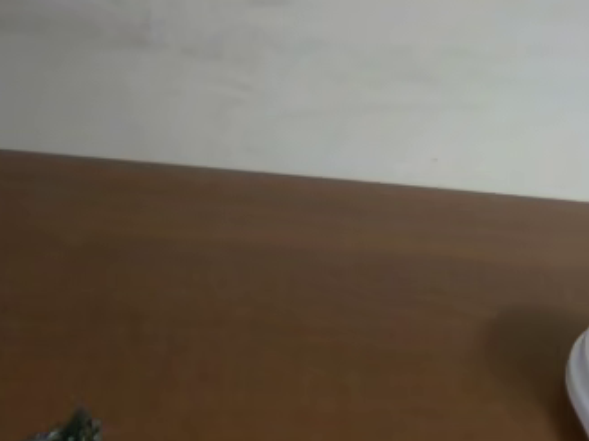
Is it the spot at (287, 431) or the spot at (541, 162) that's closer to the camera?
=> the spot at (287, 431)
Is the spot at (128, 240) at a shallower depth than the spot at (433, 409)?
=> no
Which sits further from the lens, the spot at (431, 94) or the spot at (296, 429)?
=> the spot at (431, 94)
